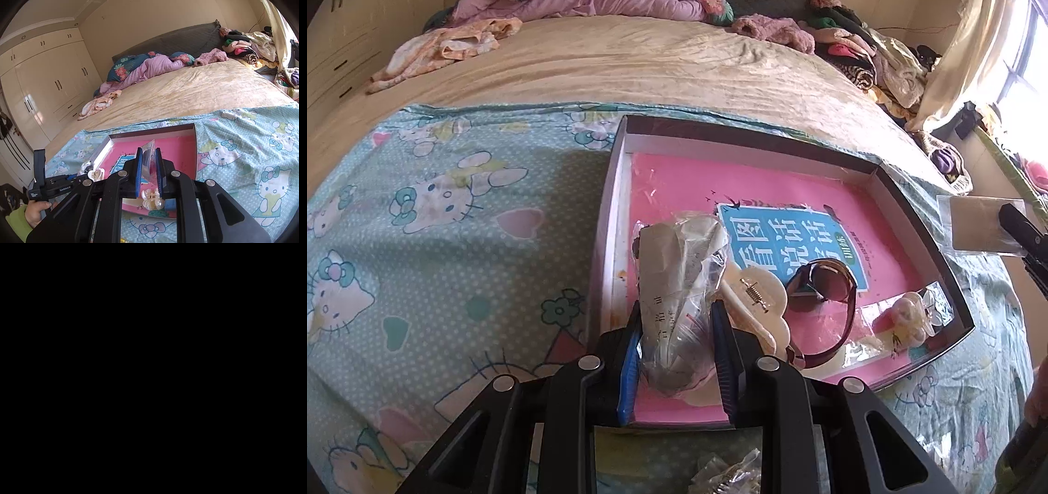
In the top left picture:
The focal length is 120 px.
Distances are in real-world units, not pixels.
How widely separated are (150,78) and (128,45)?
129.4cm

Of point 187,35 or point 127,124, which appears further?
point 187,35

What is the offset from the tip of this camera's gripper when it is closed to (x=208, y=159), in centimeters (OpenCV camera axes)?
(12.6, 4.1, 8.4)

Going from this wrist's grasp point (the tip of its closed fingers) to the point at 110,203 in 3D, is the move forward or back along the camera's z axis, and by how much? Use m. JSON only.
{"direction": "back", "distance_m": 0.080}

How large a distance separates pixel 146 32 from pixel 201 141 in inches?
89.74

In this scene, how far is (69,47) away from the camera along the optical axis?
70.48 inches

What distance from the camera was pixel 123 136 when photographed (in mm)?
387

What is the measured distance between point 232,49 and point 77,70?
297.7 centimetres

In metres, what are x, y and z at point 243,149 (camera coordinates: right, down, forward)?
(0.207, 0.059, 0.182)

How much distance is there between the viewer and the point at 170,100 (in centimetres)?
55.4

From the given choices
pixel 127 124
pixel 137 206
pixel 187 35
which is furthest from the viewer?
pixel 187 35

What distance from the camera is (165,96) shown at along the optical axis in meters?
0.625

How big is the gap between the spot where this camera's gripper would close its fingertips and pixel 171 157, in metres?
0.150

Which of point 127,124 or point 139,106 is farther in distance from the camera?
point 139,106

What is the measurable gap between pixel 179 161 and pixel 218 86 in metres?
0.479

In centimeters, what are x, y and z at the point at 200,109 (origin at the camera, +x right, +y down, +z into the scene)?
(19.3, -4.9, 39.3)

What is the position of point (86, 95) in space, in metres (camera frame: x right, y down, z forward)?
(-1.456, -0.644, 2.366)

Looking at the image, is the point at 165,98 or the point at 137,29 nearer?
the point at 165,98

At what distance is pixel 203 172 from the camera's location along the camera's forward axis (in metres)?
0.193

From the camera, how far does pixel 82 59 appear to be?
2183mm

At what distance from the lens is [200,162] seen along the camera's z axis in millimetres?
217

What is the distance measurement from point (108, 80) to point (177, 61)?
35.20 inches

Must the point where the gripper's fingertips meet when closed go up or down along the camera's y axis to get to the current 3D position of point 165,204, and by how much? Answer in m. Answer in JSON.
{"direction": "down", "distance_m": 0.093}

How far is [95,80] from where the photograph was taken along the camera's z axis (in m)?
2.617

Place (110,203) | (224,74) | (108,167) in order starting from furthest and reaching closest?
(224,74)
(108,167)
(110,203)

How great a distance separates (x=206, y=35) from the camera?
1.230m

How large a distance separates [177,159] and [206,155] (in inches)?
2.60
